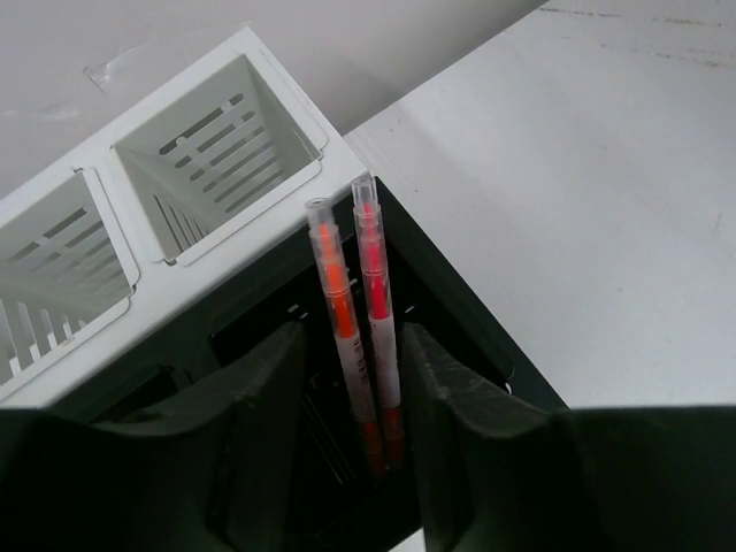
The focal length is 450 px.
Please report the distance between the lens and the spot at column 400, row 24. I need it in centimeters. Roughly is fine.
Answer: 33 cm
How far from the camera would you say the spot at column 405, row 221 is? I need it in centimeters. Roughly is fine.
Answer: 16 cm
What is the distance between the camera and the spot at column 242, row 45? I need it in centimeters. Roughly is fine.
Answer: 21 cm
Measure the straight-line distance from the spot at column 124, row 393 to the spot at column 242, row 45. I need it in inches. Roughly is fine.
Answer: 6 in
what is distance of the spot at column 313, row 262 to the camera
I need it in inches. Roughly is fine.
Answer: 6 in
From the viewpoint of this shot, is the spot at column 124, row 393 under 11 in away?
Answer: yes
